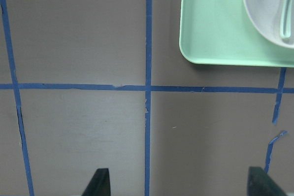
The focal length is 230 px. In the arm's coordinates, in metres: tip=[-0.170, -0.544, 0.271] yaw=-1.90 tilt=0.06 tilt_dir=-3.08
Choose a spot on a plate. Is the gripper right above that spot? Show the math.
Plate: pixel (268, 20)
Going straight down, the gripper lands at: (167, 101)
Gap right in the image ≈ 0.171 m
Gap up in the image ≈ 0.134 m
Image right, in the arm's axes = (cos(yaw), sin(yaw)) = (cos(-1.90), sin(-1.90)) = (-0.323, -0.946)
Image up, in the arm's axes = (-sin(yaw), cos(yaw)) = (0.946, -0.323)
Move = gap right × image right + gap up × image up = 0.171 × (-0.323, -0.946) + 0.134 × (0.946, -0.323) = (0.072, -0.205) m
Target = tip + move = (-0.170, -0.544) + (0.072, -0.205) = (-0.098, -0.749) m
Distance to move = √(0.072² + (-0.205)²) = 0.217 m
Lined up (within 0.02 m)? 0.217 ≥ 0.02, so no
